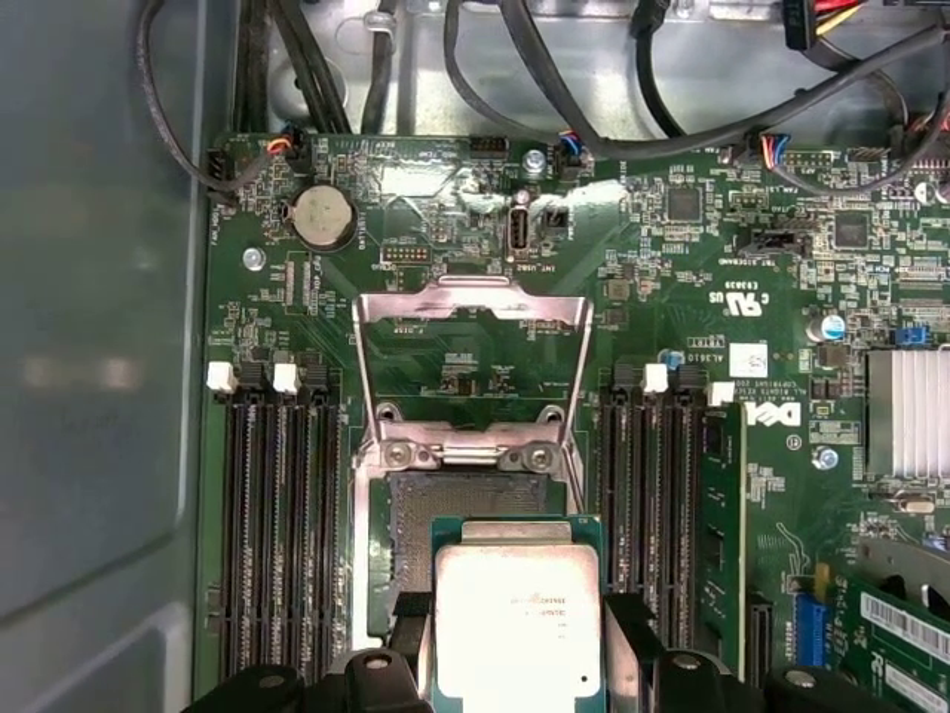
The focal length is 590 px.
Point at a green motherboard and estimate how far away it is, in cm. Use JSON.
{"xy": [720, 471], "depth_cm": 17.7}
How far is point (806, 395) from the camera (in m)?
0.198
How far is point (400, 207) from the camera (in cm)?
19.9
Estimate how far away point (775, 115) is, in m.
0.189
